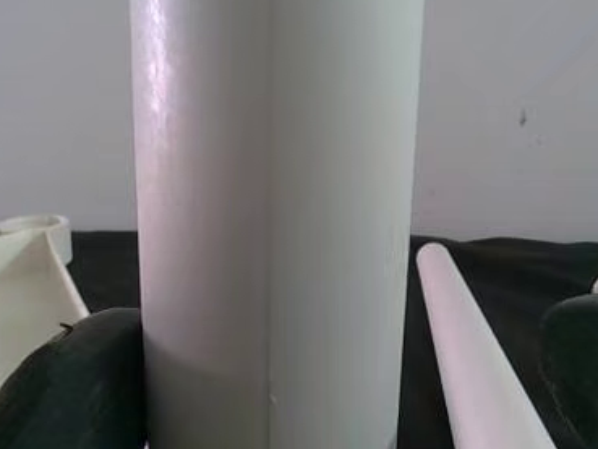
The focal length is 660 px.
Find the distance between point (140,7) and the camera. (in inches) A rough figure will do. roughly 3 inches
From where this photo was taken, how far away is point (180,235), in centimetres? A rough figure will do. roughly 8 centimetres
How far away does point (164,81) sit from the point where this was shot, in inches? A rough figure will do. roughly 3 inches
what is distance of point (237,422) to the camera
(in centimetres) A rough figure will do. roughly 8 centimetres
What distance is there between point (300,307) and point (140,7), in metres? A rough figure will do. roughly 0.04 metres
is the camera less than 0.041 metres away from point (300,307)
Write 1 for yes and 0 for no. 0
